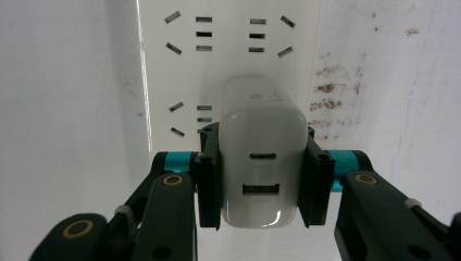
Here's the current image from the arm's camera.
Measured side to side, is the white charger block near [263, 125] larger than 5.5 centimeters? Return a boolean. -> false
If I'm looking through this camera, how far away is the white charger block near [263, 125] in cm? Round it. -> Maybe 8 centimeters.
Length of the white charger block near [263, 125] (longest side) in cm? Round it. -> 7 centimeters.
